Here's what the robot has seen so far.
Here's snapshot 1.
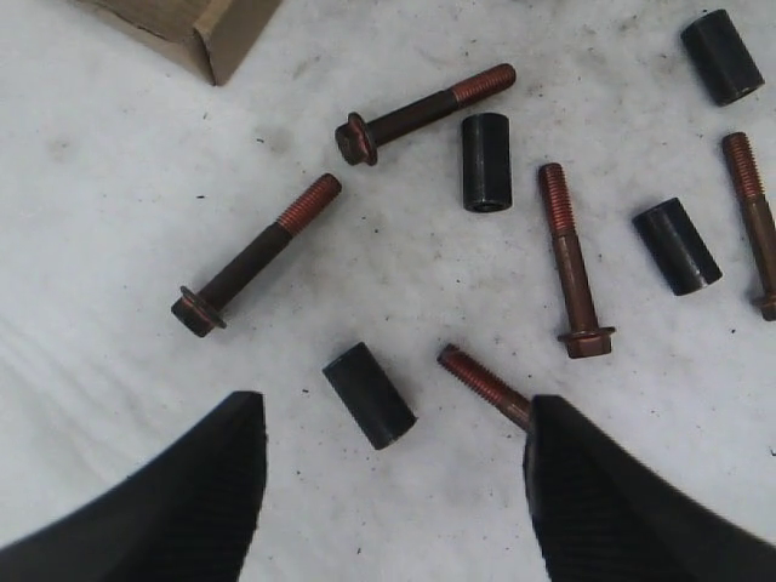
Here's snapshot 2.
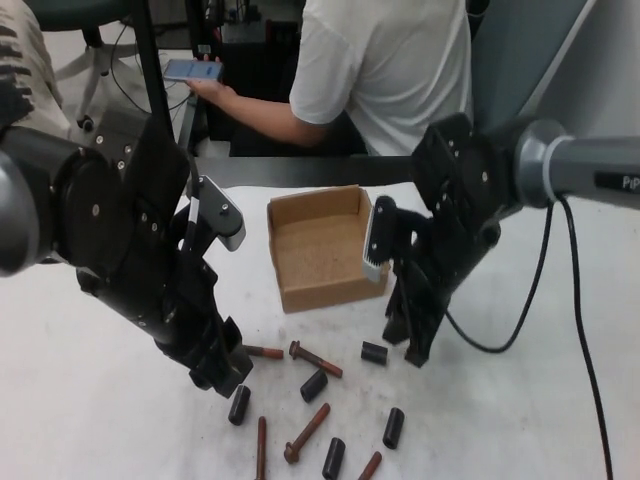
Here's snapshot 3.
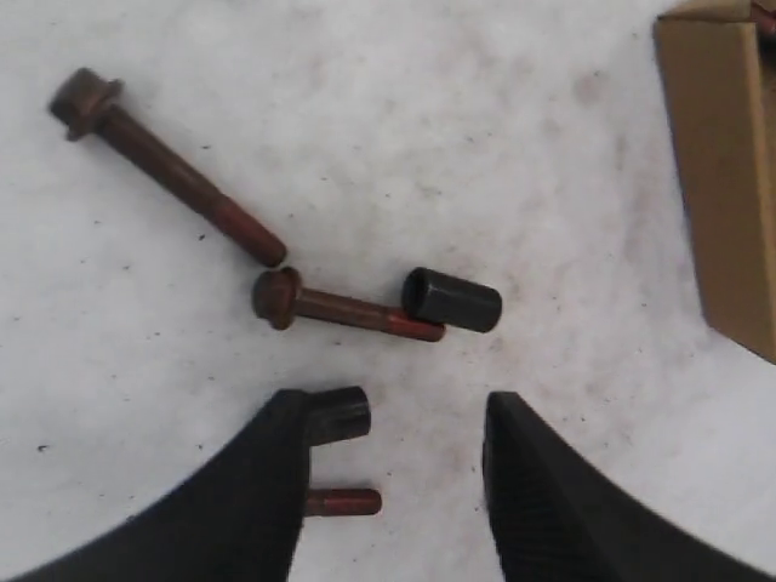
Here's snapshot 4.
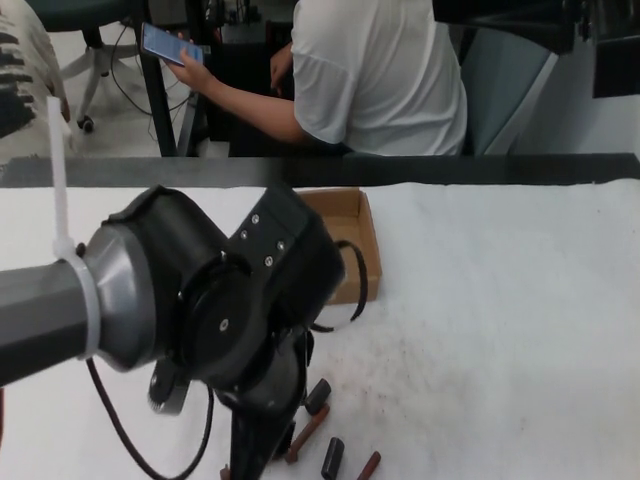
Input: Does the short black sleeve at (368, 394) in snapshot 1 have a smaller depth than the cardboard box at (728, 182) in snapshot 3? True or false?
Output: True.
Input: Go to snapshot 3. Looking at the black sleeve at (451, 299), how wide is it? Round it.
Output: 2 cm.
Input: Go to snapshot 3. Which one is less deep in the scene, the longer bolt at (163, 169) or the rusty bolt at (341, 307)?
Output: The longer bolt.
